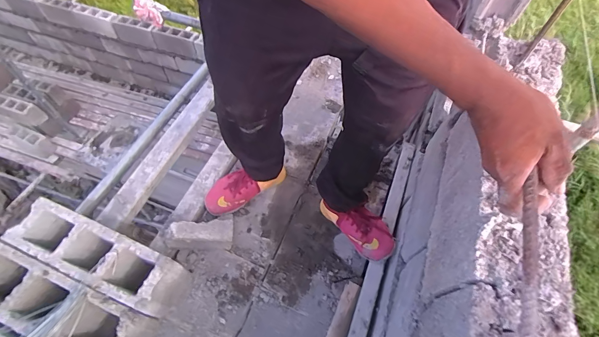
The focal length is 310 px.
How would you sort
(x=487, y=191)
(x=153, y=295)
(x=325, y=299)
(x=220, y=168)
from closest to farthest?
(x=487, y=191) → (x=153, y=295) → (x=325, y=299) → (x=220, y=168)

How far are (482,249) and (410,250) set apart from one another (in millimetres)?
347

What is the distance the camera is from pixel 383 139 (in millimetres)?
627

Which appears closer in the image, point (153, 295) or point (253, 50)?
point (253, 50)

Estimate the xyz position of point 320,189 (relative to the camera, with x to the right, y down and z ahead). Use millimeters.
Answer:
(62, 61, 918)

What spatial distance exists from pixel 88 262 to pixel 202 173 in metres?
0.40

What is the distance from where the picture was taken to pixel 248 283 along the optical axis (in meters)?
0.91

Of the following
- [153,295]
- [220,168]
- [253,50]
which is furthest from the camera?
[220,168]

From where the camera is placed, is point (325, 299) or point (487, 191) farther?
point (325, 299)

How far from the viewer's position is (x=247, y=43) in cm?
49.6

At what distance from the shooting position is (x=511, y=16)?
0.96 m

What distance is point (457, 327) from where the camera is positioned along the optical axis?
0.40 m

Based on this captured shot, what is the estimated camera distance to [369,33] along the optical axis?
0.31 meters

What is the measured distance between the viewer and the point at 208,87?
4.178 ft

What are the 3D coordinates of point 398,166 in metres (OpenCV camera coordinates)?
(0.347, -0.007, 1.101)

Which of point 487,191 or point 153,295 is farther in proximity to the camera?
point 153,295

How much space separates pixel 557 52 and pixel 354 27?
0.55 meters

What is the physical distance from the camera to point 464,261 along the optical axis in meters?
0.44

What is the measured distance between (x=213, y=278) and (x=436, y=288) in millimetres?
637

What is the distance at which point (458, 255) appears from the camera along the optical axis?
462mm

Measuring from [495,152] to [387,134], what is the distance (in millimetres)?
304

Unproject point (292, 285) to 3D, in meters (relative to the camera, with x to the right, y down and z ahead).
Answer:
(-0.019, 0.340, 0.924)

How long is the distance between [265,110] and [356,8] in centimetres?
35.8
